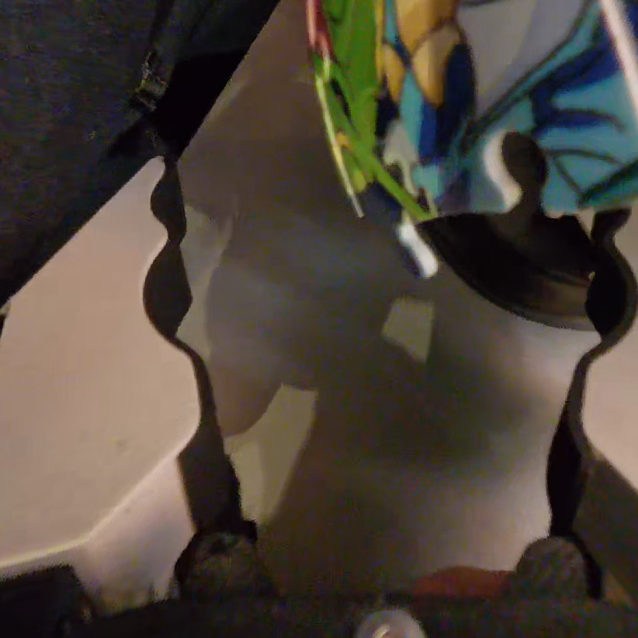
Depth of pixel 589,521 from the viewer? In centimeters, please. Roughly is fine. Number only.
7

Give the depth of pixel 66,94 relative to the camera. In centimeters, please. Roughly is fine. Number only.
12

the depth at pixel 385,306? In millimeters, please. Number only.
150

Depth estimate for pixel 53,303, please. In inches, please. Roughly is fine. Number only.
4

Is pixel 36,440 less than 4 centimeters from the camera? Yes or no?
No.

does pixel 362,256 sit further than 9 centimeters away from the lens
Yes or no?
Yes.

